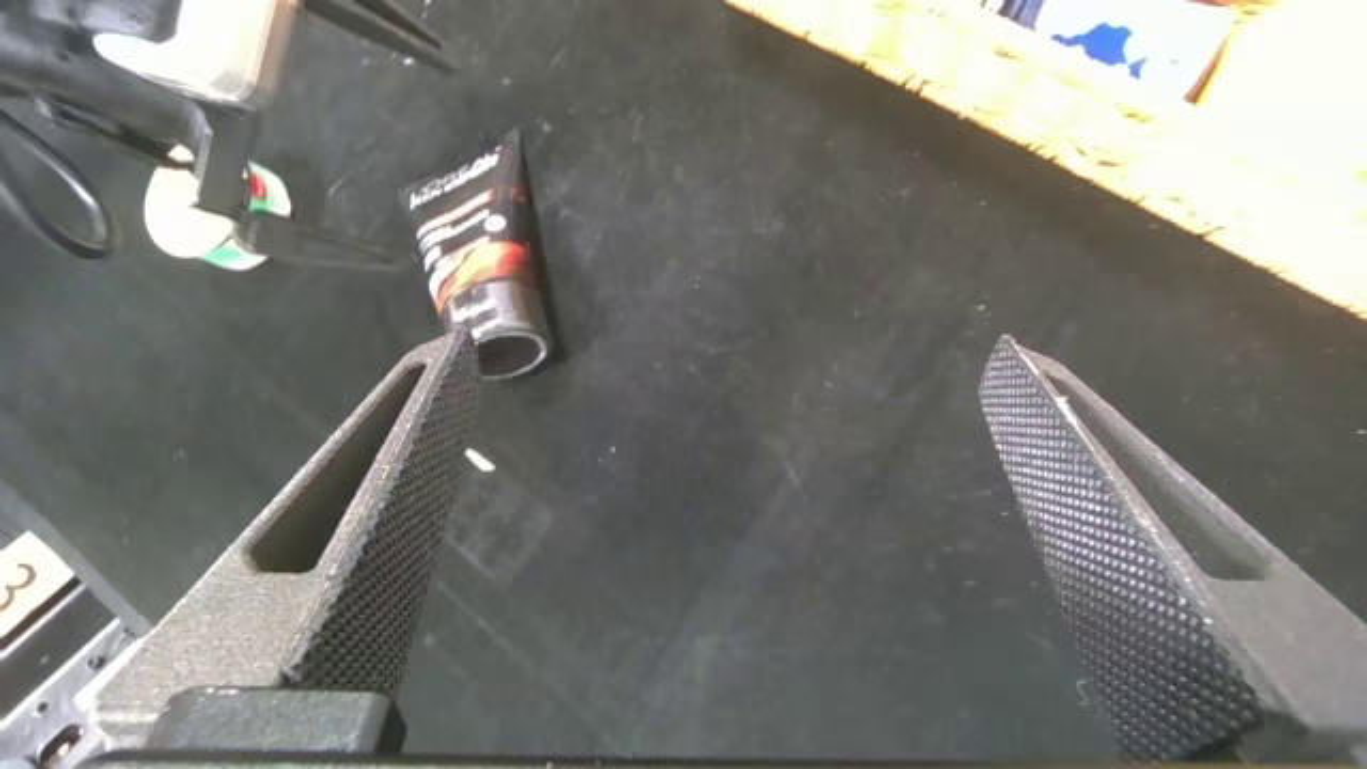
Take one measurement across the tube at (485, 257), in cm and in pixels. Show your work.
Real size: about 5.7 cm
Edges: (425, 269), (541, 247)
Size in the image = sqrt((541 - 425)^2 + (269 - 247)^2) = 118 px
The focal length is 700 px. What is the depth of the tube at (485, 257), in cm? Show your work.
Distance from the camera = focal length * real size / size in the image = 700 * 5.7 / 118 = 33.8 cm
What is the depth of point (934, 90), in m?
0.32
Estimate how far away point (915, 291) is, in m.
0.32
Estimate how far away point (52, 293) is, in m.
0.44
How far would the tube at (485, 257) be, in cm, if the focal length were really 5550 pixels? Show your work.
Distance from the camera = focal length * real size / size in the image = 5550 * 5.7 / 118 = 268.1 cm
